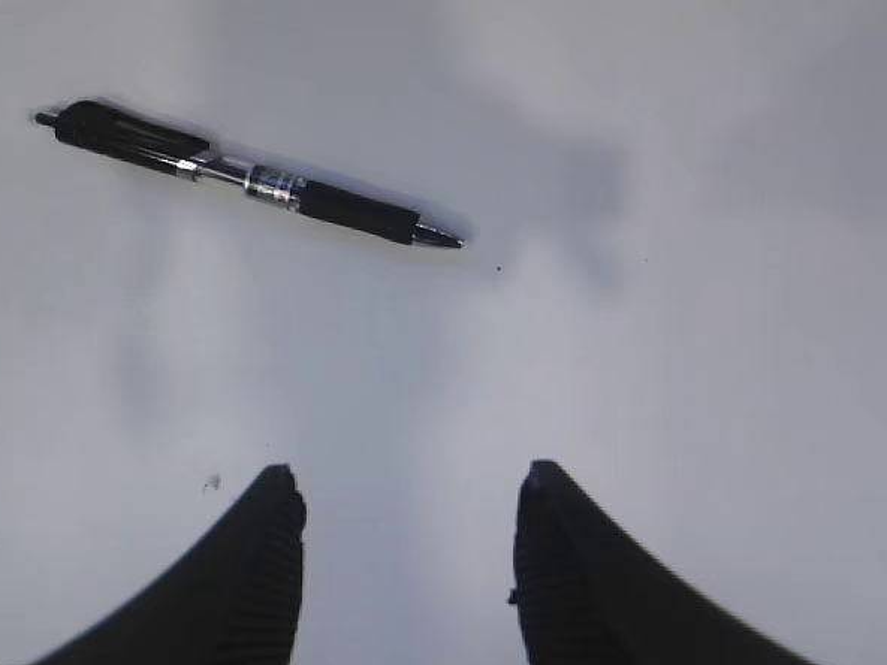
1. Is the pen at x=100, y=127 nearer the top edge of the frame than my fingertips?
yes
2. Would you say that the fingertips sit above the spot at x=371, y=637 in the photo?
yes
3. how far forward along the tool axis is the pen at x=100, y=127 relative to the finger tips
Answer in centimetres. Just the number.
15.1
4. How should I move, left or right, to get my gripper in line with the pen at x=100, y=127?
left
